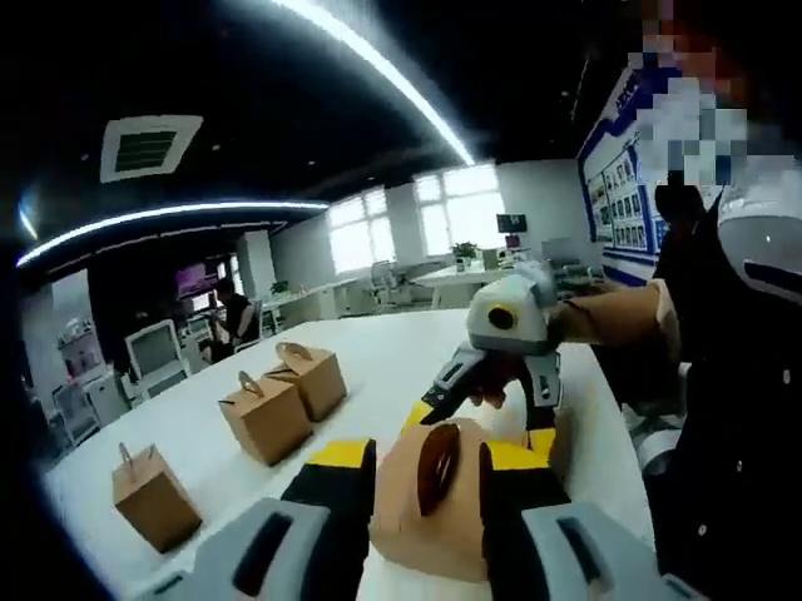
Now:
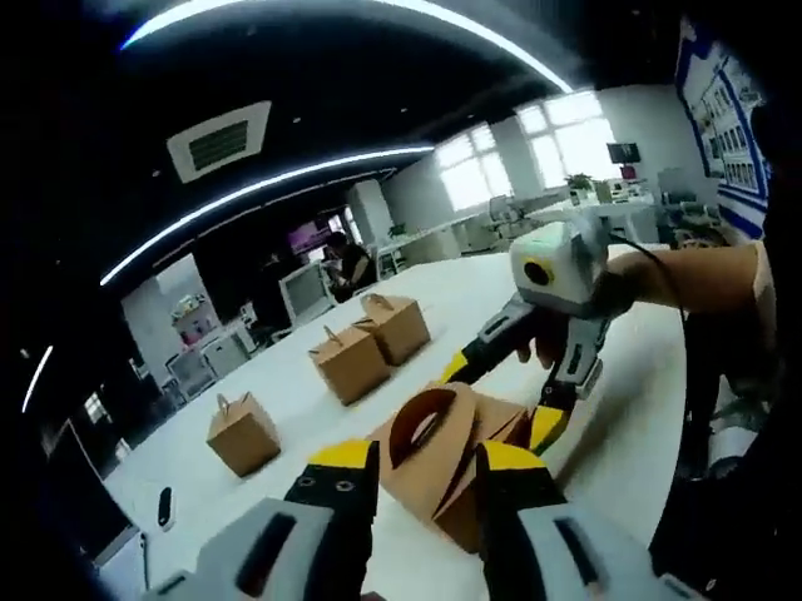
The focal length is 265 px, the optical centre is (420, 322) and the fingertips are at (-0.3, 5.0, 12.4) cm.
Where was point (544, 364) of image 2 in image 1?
[494, 406]
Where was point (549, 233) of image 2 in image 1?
[511, 283]
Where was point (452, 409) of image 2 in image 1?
[459, 443]
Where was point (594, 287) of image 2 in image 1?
[547, 328]
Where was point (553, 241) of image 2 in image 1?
[518, 289]
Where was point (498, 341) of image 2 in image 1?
[456, 386]
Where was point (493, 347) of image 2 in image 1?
[451, 393]
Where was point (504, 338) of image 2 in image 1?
[461, 384]
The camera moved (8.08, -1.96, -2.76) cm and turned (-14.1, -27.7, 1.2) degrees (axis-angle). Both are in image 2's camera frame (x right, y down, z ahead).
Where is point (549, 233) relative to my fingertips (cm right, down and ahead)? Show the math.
In image 1: (511, 283)
Lens distortion: noticeable, but triangulation still works here
Without the rotation = (511, 283) rotated by (14.1, 27.7, -1.2) degrees = (719, 175)
Shift in x = 719 - 549 = 170 px
Pixels from centre = 719 - 420 = 299 px
Depth = (focal length · move right - pixels from centre · move ahead) / shift = (265 · 8.08 - 299 · (-2.76)) / 170 = (2141.2 - (-825.24)) / 170 = 2966.44 / 170 = 17.4 cm
Right of the camera ≈ 9.7 cm
Down from the camera ≈ -6.7 cm
Offset = (right, down, depth) - fingertips = (9.7, -6.7, 17.4) - (-0.3, 5.0, 12.4) = (10.0, -11.7, 5.0) cm
Between the fingers? no
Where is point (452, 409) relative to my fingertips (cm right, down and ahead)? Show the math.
In image 1: (459, 443)
Lens distortion: small
Without the rotation = (459, 443) rotated by (14.1, 27.7, -1.2) degrees = (605, 384)
Shift in x = 605 - 452 = 153 px
Pixels from centre = 605 - 420 = 185 px
Depth = (focal length · move right - pixels from centre · move ahead) / shift = (265 · 8.08 - 185 · (-2.76)) / 153 = (2141.2 - (-510.6)) / 153 = 2651.8 / 153 = 17.3 cm
Right of the camera ≈ 2.2 cm
Down from the camera ≈ 5.9 cm
Offset = (right, down, depth) - fingertips = (2.2, 5.9, 17.3) - (-0.3, 5.0, 12.4) = (2.5, 0.9, 4.9) cm
Between the fingers? no
